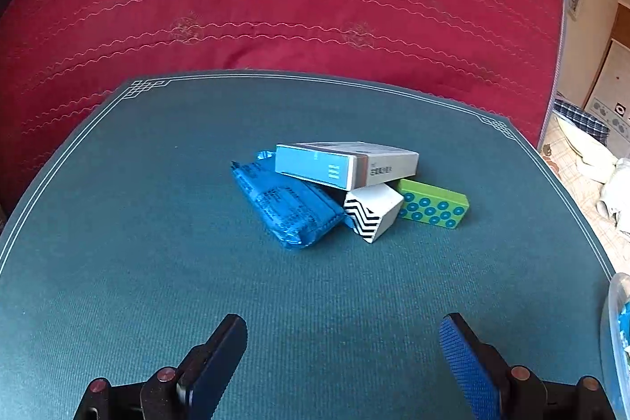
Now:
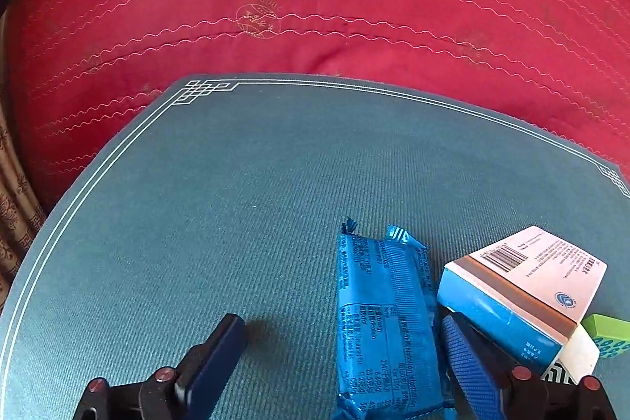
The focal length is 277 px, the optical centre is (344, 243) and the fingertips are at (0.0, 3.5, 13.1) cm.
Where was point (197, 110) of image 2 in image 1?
[141, 101]
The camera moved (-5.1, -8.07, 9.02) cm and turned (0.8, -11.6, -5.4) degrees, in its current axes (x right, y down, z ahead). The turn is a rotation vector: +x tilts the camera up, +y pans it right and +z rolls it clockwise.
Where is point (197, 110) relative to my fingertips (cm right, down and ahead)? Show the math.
Match in image 1: (141, 101)
Lens distortion: too large to triangulate
Estimated depth ≈ 24.4 cm
Right of the camera ≈ -15.9 cm
Down from the camera ≈ -14.4 cm
Offset = (right, down, depth) - fingertips = (-15.9, -14.4, 24.4) - (0.0, 3.5, 13.1) = (-15.9, -17.9, 11.3) cm
Between the fingers? no
